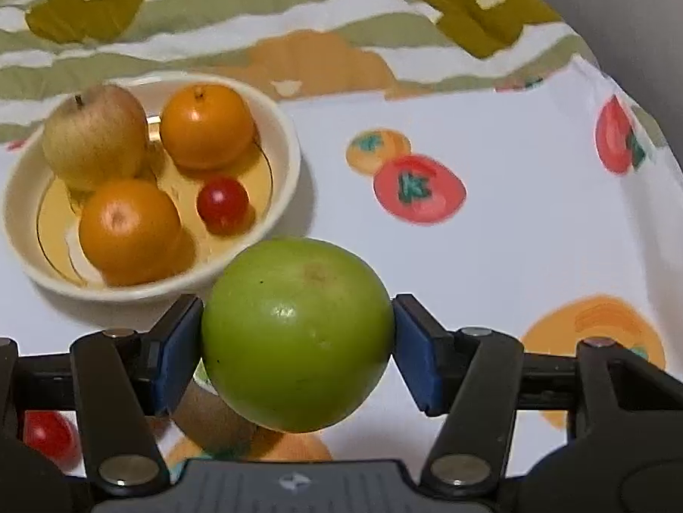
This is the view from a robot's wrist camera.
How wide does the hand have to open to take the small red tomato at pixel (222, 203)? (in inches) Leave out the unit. 1.2
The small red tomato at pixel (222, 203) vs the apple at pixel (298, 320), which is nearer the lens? apple
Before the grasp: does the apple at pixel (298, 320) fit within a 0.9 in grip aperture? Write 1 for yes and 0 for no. 0
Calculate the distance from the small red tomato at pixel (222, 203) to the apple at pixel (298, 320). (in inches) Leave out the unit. 8.5
